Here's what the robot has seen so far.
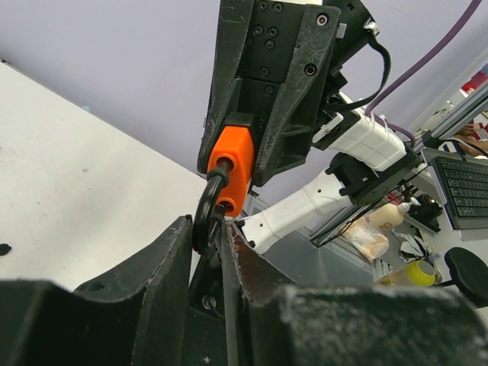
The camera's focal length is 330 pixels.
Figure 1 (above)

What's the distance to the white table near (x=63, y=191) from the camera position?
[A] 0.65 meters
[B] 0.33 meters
A
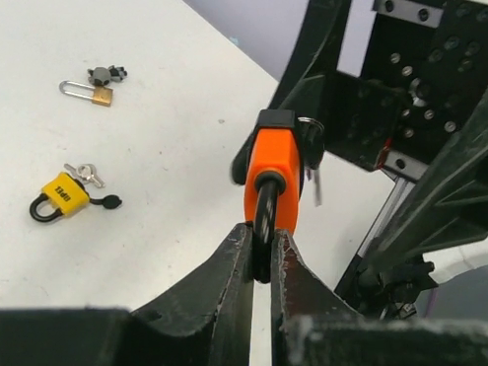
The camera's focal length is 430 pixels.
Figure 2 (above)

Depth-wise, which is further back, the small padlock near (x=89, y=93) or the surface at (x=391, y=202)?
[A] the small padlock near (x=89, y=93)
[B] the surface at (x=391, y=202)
B
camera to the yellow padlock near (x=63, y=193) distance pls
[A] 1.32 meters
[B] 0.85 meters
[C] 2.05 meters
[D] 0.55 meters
D
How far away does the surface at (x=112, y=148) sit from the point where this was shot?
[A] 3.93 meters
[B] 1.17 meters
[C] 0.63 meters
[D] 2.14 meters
C
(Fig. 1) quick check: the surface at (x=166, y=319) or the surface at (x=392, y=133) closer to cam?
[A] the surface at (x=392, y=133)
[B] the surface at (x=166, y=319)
B
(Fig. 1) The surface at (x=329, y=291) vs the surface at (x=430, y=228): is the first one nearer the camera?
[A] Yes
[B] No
A
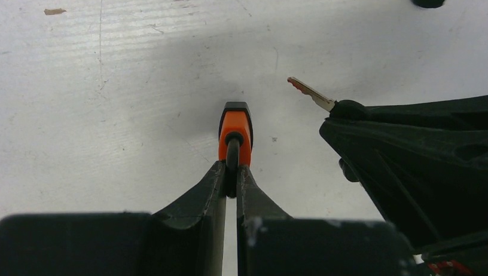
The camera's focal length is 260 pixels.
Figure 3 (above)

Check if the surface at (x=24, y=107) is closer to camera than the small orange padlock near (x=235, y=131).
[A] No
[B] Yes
A
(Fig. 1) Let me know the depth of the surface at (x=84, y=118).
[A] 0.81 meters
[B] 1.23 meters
A
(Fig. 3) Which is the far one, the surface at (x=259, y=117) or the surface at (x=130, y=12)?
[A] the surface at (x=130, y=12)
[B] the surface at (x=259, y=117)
B
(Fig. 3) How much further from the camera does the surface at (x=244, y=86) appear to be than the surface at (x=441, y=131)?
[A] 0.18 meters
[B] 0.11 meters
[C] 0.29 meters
B
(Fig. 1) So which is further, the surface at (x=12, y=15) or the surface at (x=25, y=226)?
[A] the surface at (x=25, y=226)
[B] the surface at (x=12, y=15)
B
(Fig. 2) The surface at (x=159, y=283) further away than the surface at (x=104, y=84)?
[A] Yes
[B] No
B
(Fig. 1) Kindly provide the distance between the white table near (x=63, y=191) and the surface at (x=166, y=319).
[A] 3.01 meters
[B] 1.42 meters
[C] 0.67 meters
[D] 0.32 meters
C
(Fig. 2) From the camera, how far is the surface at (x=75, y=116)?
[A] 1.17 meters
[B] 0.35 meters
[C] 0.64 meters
C
